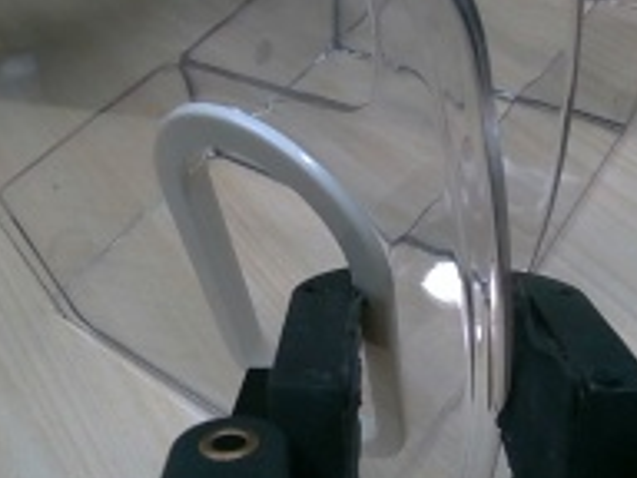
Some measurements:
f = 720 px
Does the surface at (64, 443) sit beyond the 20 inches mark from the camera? no
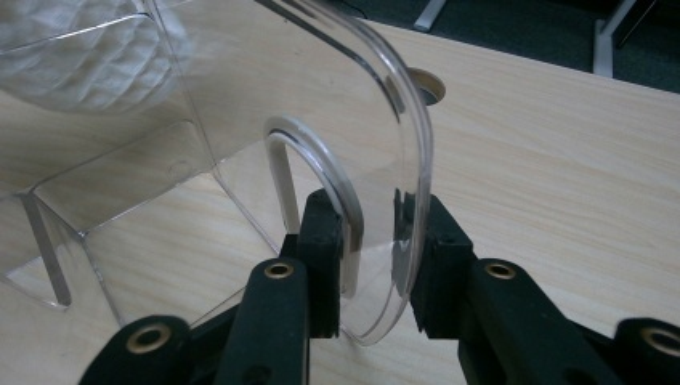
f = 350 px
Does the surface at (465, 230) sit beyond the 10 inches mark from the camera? no
